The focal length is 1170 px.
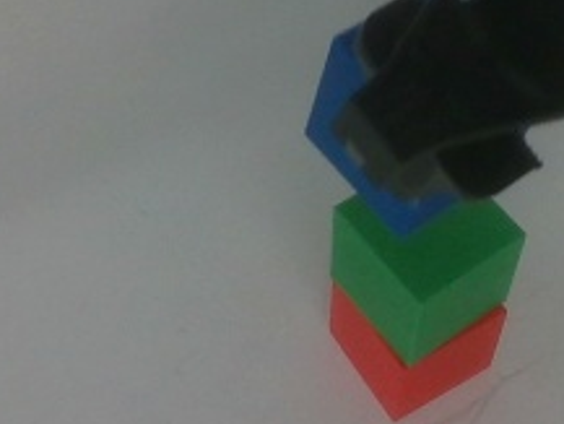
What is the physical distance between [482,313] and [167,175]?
0.19 metres

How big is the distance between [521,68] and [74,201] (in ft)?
1.07

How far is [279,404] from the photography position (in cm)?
50.0

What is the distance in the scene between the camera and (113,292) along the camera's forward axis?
536mm

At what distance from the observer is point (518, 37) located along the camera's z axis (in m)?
0.27

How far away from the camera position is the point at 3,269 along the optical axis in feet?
1.79

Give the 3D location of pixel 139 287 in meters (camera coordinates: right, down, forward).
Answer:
(-0.065, 0.034, 0.536)

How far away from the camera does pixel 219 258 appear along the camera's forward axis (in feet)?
1.78

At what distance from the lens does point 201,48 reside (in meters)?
0.62

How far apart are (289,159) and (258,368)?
113 mm

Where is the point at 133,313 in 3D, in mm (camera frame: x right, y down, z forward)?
(-66, 45, 529)

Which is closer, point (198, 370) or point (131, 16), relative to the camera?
point (198, 370)

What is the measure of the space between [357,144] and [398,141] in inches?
0.54

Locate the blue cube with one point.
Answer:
(331, 113)

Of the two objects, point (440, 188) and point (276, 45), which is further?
point (276, 45)

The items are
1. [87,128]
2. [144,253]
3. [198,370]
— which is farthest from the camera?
[87,128]

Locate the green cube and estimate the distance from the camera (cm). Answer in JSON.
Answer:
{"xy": [422, 256], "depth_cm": 40.7}

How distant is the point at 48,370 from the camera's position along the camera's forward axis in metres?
0.52

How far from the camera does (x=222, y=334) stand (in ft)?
1.71
